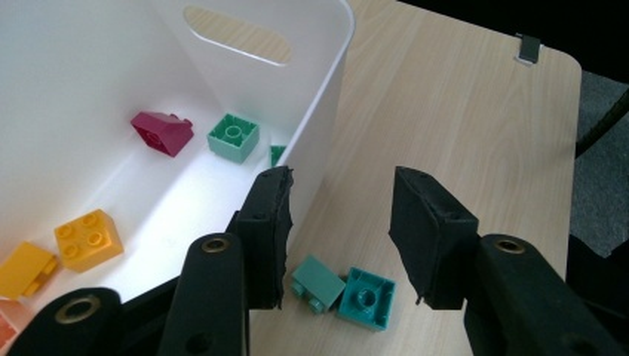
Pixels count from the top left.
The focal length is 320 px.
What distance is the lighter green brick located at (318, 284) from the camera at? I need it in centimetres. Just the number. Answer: 20.7
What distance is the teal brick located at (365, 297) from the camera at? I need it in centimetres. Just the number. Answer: 22.1
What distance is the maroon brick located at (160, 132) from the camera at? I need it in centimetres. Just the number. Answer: 25.6
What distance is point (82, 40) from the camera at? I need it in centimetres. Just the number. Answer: 21.0
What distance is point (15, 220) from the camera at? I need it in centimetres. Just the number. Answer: 21.2
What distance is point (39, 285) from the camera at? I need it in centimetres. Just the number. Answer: 21.3
